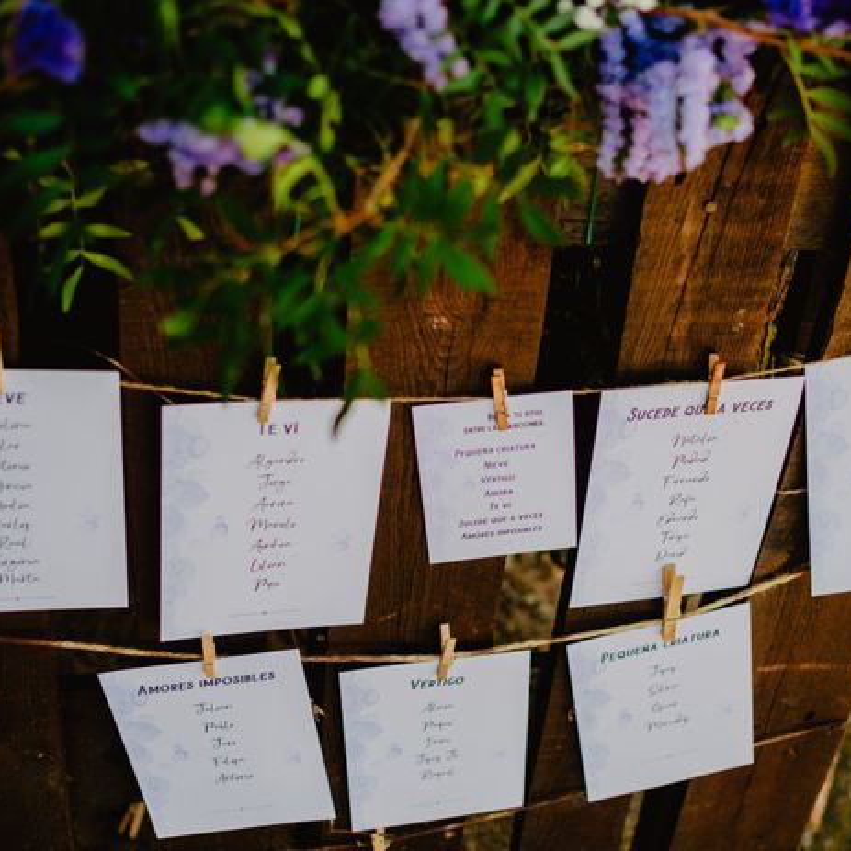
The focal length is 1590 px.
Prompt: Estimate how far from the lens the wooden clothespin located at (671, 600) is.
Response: 87.9 cm

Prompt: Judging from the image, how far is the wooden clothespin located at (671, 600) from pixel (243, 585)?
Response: 23.8 cm

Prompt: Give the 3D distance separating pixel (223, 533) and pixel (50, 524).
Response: 8.3 cm

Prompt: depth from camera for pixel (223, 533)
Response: 78.8 cm

